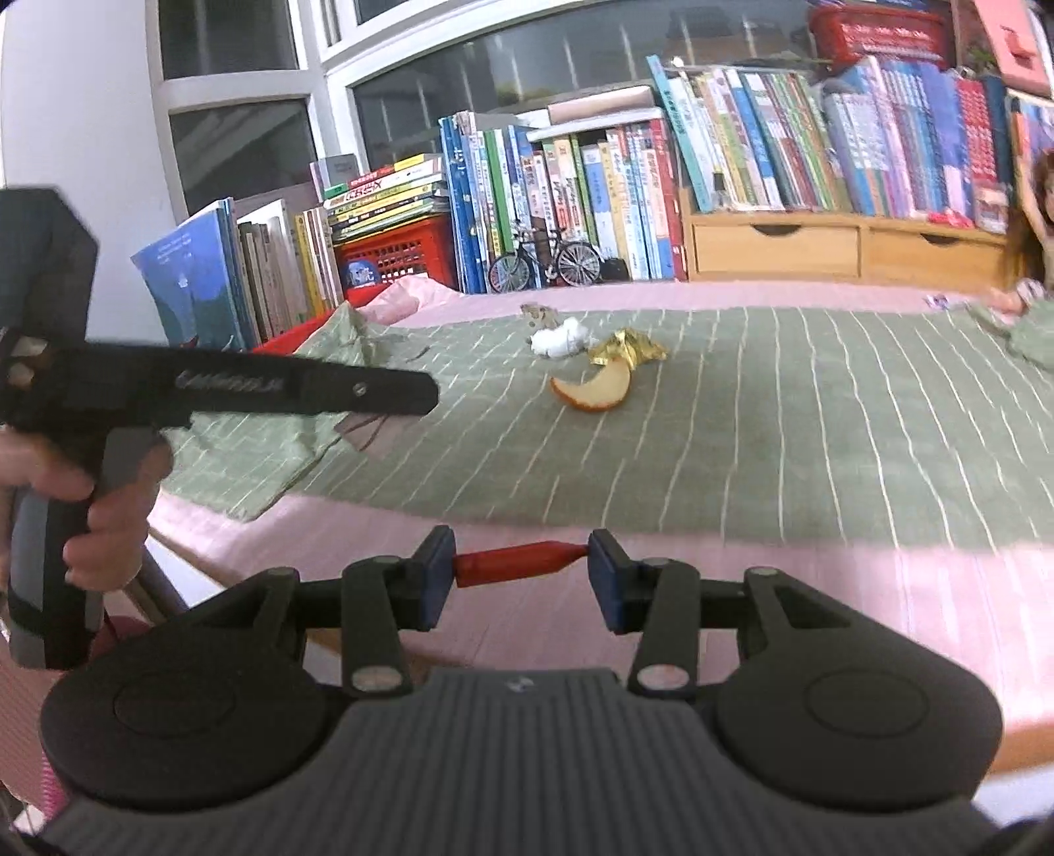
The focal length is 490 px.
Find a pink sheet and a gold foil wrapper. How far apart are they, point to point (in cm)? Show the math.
Pink sheet: pixel (539, 634), depth ≈ 18.4 cm
Gold foil wrapper: pixel (627, 343), depth ≈ 37.6 cm
Gap across the image ≈ 16.4 cm
Depth gap = 37.6 − 18.4 = 19.2 cm
Total distance = √(gap across the image² + depth gap²) = √(16.4² + 19.2²) = 25.3 cm
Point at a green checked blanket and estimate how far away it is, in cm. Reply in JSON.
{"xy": [777, 426], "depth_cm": 27.0}
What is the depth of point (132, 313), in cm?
59.6
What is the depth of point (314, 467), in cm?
33.9
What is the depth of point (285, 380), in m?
0.135
